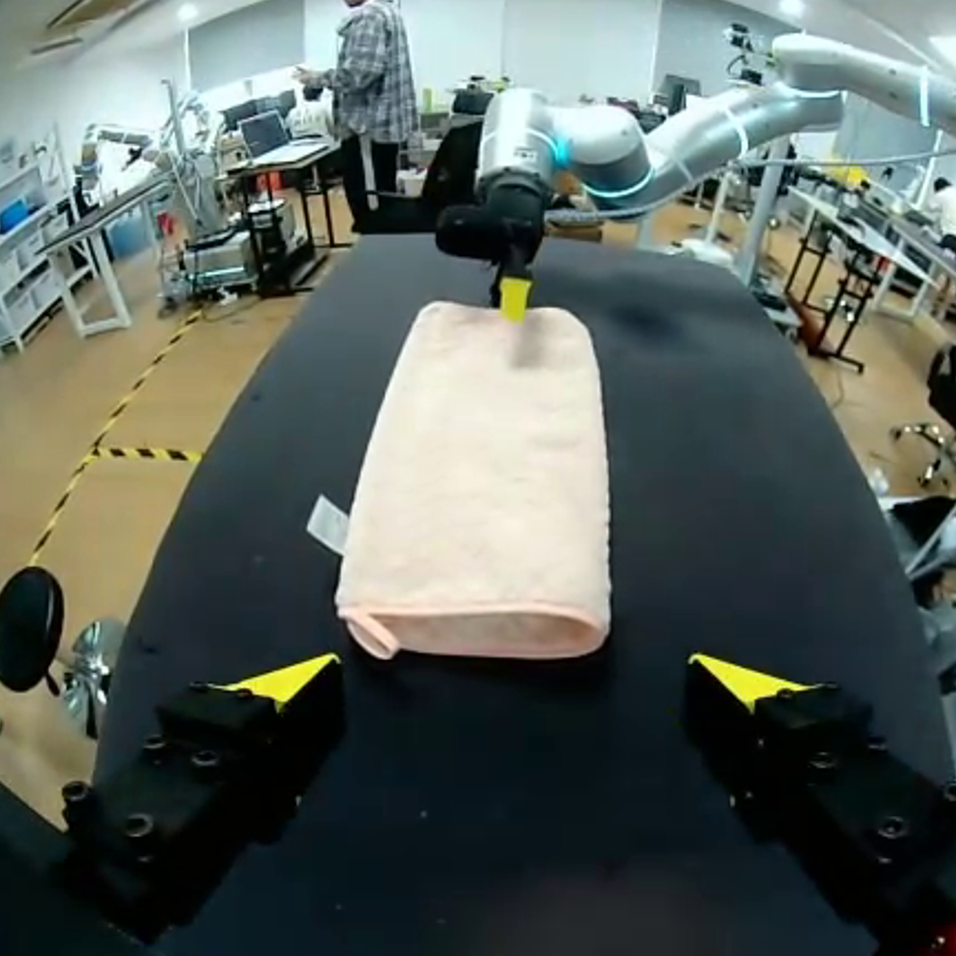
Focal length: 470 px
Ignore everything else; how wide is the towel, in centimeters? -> about 18 centimeters
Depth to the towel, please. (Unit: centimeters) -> about 31 centimeters
